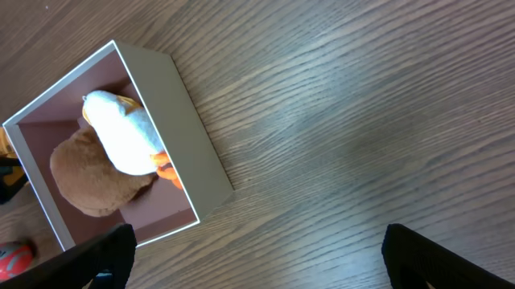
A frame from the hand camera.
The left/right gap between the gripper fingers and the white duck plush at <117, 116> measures 15.2 centimeters left.
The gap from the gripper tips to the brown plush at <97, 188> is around 27.3 centimeters.
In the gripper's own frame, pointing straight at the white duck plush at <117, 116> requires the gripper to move down.
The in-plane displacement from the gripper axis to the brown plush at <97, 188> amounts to 18.2 centimeters left and 10.0 centimeters down.
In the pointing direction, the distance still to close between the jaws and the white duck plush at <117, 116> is 19.7 centimeters.
